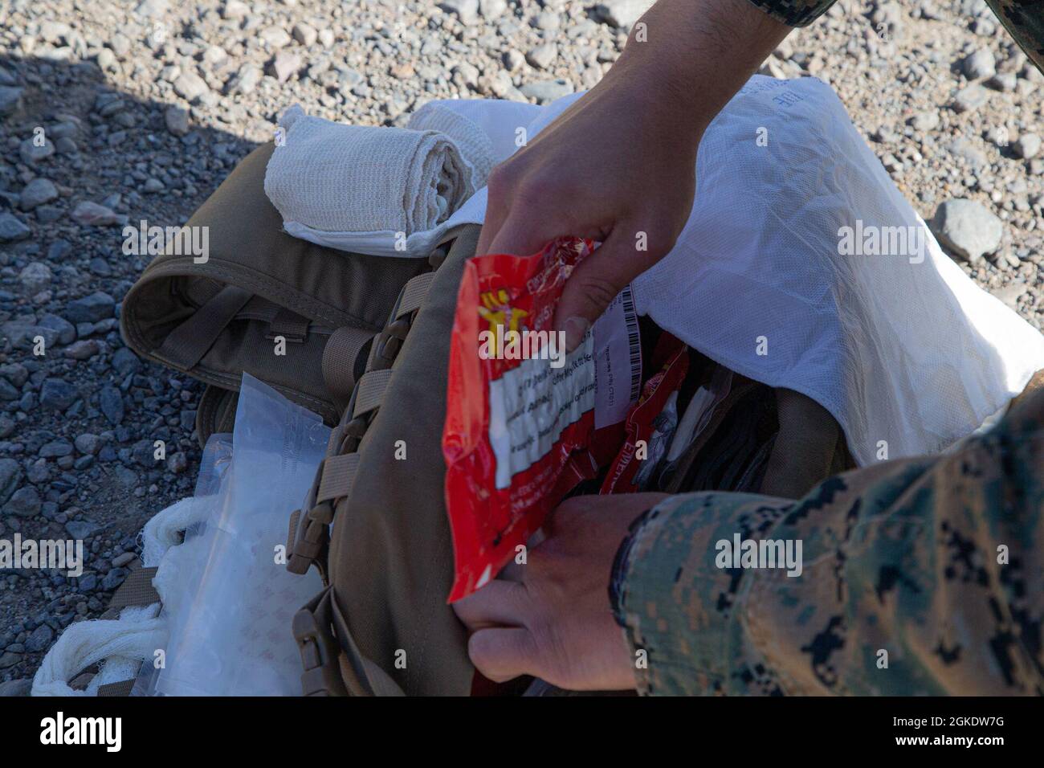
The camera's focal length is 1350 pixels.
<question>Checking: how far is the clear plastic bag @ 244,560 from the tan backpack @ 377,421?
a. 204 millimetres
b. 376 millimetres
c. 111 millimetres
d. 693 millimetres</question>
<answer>c</answer>
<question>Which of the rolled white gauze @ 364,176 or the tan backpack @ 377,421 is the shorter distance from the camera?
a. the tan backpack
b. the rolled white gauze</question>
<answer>a</answer>
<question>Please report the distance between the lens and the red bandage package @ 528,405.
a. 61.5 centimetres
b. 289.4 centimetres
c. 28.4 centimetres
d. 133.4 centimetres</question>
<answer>a</answer>
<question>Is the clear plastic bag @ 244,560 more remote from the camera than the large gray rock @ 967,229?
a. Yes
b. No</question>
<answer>b</answer>
